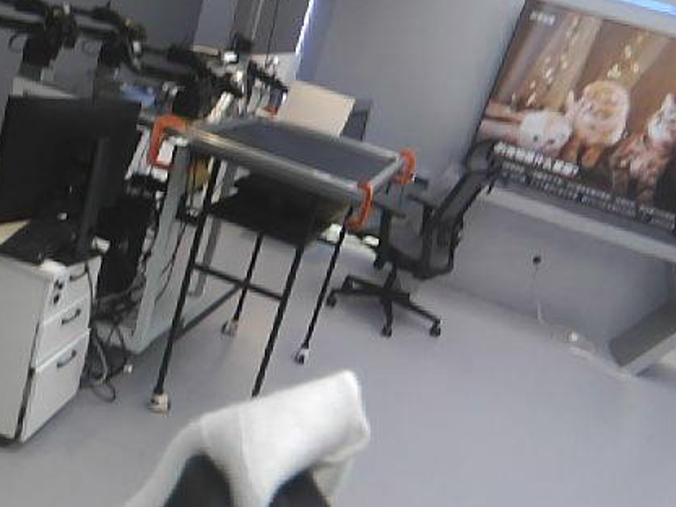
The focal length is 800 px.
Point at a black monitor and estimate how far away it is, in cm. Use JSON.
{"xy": [67, 148], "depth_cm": 252.5}
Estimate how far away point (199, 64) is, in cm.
330.9
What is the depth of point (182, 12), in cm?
577.5
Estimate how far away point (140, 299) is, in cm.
334.6
